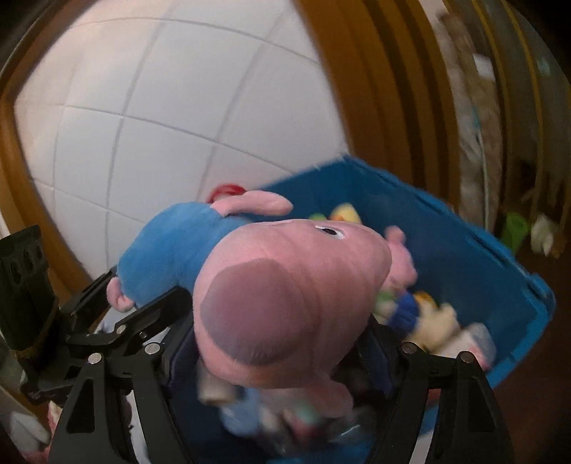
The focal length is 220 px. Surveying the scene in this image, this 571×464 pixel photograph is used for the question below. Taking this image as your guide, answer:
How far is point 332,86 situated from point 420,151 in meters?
0.386

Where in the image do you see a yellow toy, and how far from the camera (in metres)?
(344, 214), 0.438 metres

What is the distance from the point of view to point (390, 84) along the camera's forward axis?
1.621ft

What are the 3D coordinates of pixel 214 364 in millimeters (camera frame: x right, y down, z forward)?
(-24, 43, 68)

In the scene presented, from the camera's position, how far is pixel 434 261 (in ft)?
0.926

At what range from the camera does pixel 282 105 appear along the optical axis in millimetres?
650

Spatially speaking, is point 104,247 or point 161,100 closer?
point 161,100

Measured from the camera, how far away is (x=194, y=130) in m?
0.659

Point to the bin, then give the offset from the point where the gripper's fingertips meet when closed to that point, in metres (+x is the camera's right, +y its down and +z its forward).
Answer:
(464, 250), offset (0.235, -0.028, 0.083)

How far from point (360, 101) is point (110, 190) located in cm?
101.7

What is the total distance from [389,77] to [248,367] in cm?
78.3

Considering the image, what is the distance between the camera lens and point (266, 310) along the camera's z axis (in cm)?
6.7

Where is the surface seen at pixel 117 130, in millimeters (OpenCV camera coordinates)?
(-633, -438, 592)

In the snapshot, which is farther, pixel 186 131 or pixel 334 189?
pixel 186 131

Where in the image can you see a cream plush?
(435, 321)

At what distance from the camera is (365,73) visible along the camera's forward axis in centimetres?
50.7

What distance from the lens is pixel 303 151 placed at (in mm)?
745

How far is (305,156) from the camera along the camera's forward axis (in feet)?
2.484

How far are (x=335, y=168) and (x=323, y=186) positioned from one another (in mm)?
61

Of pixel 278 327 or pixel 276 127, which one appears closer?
pixel 278 327

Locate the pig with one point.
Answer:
[293, 296]
